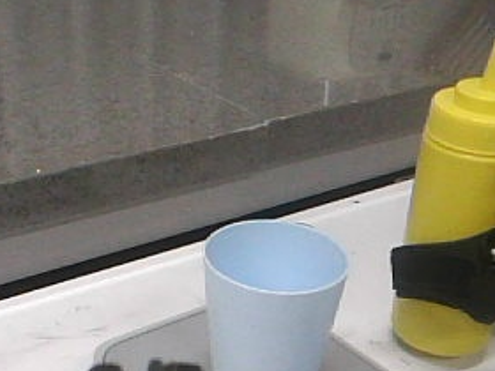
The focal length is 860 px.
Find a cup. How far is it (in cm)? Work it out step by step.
Position in the image: (276, 272)
Edges: (207, 313), (335, 313)
Span in the image = 335 - 207 = 128 px
Physical span: about 6.5 cm
Distance = focal length * physical span / span in the image = 860 * 6.5 / 128 = 43.7 cm
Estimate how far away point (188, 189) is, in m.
0.69
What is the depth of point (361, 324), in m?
0.61
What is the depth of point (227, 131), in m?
0.68
